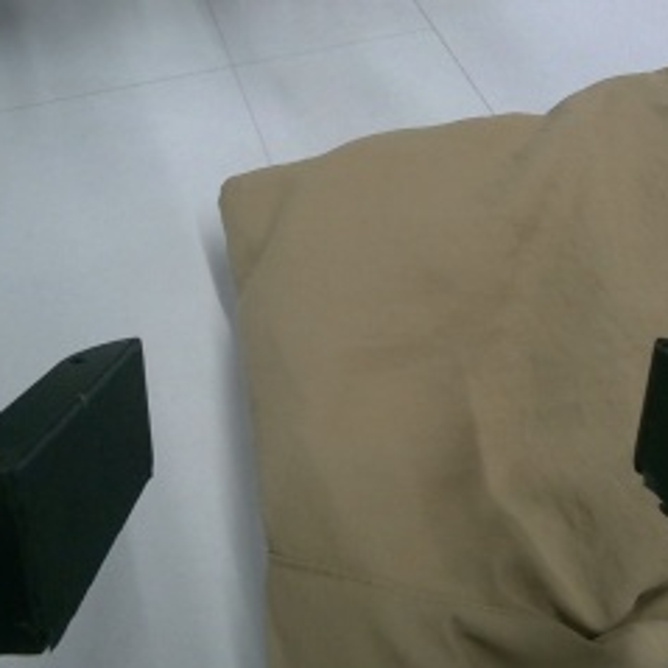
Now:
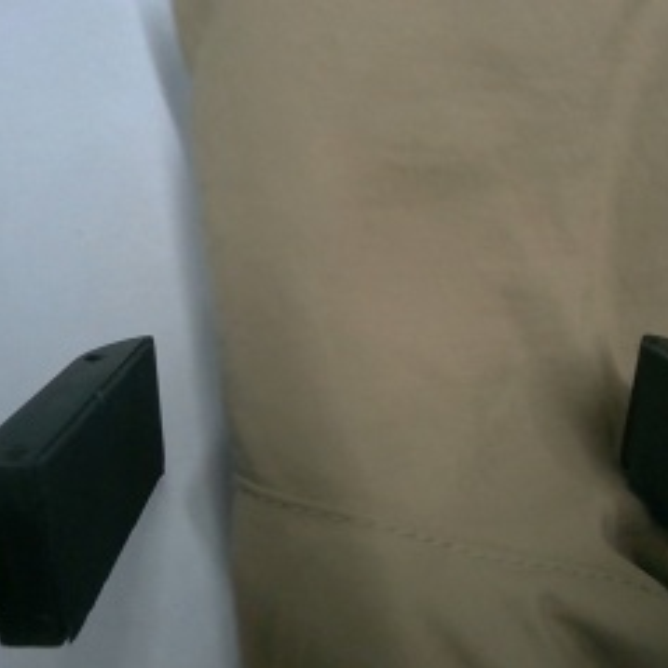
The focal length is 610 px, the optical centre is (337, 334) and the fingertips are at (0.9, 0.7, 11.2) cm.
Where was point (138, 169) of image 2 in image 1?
[198, 347]
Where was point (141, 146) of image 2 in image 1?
[201, 331]
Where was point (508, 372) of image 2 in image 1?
[448, 479]
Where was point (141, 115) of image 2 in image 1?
[202, 310]
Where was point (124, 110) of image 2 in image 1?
[190, 306]
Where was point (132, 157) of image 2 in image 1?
[194, 339]
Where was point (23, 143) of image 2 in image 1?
[118, 331]
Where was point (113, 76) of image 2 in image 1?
[182, 283]
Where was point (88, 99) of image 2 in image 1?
[164, 298]
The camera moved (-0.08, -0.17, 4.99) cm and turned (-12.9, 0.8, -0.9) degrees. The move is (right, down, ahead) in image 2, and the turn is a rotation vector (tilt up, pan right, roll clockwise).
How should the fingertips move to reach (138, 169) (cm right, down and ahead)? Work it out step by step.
Same point in image 1: (198, 347)
Lens distortion: small
Without the rotation = (198, 347) rotated by (12.9, -0.8, 0.9) degrees = (187, 205)
Disparity in x = 187 − 138 = 49 px
Pixels from centre = 187 − 337 = -150 px
Depth = (focal length × move right − pixels from centre × move ahead) ÷ disparity = (610 × (-0.08) − (-150) × 4.99) ÷ 49 = (-48.8 − (-748.5)) ÷ 49 = 699.7 ÷ 49 = 14.3 cm
Right of the camera = (x − centre x) × depth ÷ focal length = (138 − 337) × 14.3 ÷ 610 = -4.7 cm
Down from the camera = (y − centre y) × depth ÷ focal length = (169 − 334) × 14.3 ÷ 610 = -3.9 cm
Offset = (right, down, depth) − fingertips = (-4.7, -3.9, 14.3) − (0.9, 0.7, 11.2) = (-5.6, -4.6, 3.1) cm
Would closing now pinch that exact spot? no
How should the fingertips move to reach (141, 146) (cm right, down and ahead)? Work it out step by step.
Same point in image 1: (201, 331)
Lens distortion: small
Without the rotation = (201, 331) rotated by (12.9, -0.8, 0.9) degrees = (189, 189)
Disparity in x = 189 − 141 = 48 px
Pixels from centre = 189 − 337 = -148 px
Depth = (focal length × move right − pixels from centre × move ahead) ÷ disparity = (610 × (-0.08) − (-148) × 4.99) ÷ 48 = (-48.8 − (-738.52)) ÷ 48 = 689.72 ÷ 48 = 14.4 cm
Right of the camera = (x − centre x) × depth ÷ focal length = (141 − 337) × 14.4 ÷ 610 = -4.6 cm
Down from the camera = (y − centre y) × depth ÷ focal length = (146 − 334) × 14.4 ÷ 610 = -4.4 cm
Offset = (right, down, depth) − fingertips = (-4.6, -4.4, 14.4) − (0.9, 0.7, 11.2) = (-5.5, -5.1, 3.2) cm
Would closing now pinch that exact spot? no
